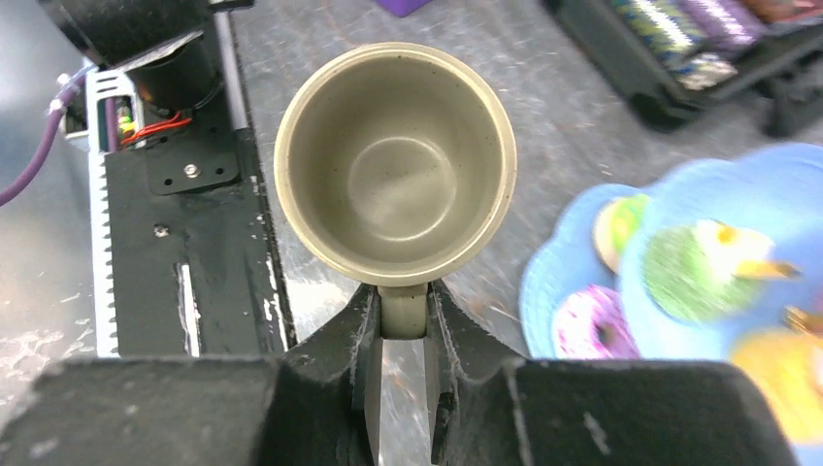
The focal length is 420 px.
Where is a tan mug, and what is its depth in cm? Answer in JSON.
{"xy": [395, 152], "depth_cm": 15.9}
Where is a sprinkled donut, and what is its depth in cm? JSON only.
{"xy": [590, 332], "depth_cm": 28.3}
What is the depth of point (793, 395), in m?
0.195
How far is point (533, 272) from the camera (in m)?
0.318
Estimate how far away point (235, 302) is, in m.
0.311
